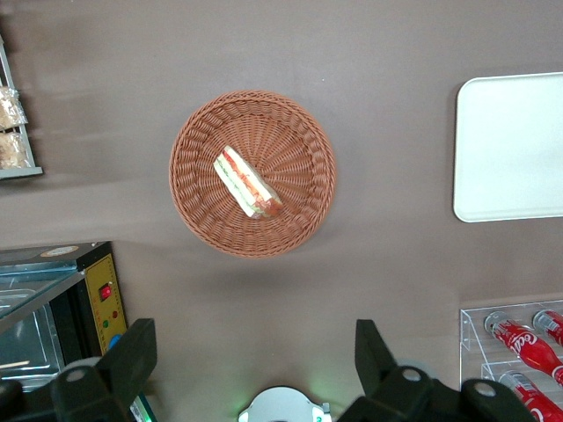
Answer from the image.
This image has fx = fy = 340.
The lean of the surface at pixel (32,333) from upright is 88°.
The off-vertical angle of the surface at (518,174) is 90°.
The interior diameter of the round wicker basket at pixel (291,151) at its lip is 0.273m.
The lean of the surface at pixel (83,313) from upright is 26°.
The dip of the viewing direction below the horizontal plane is 79°.
